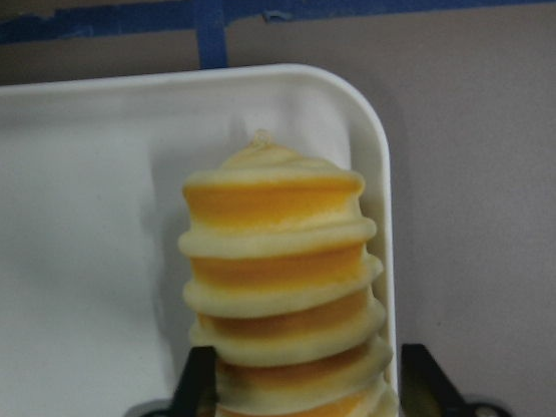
From where this photo was taken, how far away is the surface at (440, 36)? No need to be exact. Spell it out.
=> Sixteen centimetres.
Compute the depth of the surface at (204, 298) in camera coordinates. No need to be exact. Spell it out.
=> Fourteen centimetres.
Which of the surface at (205, 126) and the surface at (463, 346) is the camera farther from?
=> The surface at (463, 346).
does the surface at (375, 360) sit further than 6.6 centimetres away from the lens
Yes or no?
=> Yes.
Tell me how far into the scene the surface at (244, 133) sits, measured from the camera. No need to be exact. Spell it out.
=> Seventeen centimetres.
How far is the surface at (312, 129) from me, looking through this camera? No need to be exact. Spell it out.
=> Seventeen centimetres.
Quick check: how far is the surface at (463, 346) from the surface at (312, 129)? No need to be exact. Spell it out.
=> Eleven centimetres.
